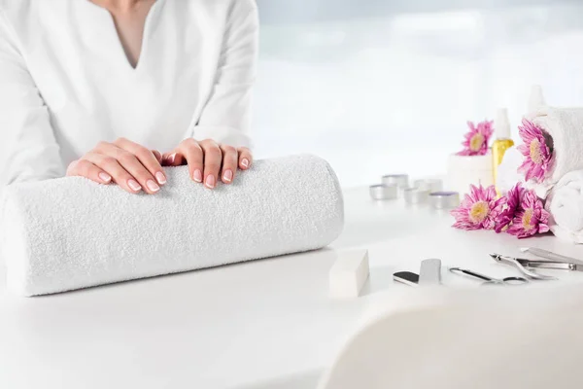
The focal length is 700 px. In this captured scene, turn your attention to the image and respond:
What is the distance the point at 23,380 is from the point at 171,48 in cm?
103

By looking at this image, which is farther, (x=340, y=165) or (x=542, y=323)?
(x=340, y=165)

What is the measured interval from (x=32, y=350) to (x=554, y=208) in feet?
2.30

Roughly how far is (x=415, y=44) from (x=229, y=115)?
2271mm

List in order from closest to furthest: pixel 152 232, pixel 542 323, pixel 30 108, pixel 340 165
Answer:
pixel 542 323 → pixel 152 232 → pixel 30 108 → pixel 340 165

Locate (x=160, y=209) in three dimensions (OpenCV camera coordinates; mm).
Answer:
(-165, 19, 889)

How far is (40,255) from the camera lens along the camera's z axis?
83 centimetres

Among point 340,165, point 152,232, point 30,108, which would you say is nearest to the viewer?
point 152,232

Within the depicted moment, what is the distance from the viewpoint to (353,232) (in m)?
1.11

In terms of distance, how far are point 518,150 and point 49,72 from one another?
0.90 meters

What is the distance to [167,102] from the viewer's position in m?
1.49

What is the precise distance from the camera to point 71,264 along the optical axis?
0.84 meters

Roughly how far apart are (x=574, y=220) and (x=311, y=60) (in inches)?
103

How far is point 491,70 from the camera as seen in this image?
3.50m

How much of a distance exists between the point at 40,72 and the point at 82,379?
96cm

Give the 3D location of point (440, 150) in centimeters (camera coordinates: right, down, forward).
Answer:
(75, -22, 355)

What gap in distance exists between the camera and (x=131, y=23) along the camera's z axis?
1444 millimetres

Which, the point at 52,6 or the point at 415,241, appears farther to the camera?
the point at 52,6

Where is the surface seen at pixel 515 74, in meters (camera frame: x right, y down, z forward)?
(1.11, -0.59, 3.48)

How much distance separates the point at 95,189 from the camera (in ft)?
2.89

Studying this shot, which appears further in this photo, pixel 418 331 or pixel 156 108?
pixel 156 108

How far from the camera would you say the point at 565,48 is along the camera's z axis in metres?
3.45

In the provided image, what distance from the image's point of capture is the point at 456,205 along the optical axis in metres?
1.27
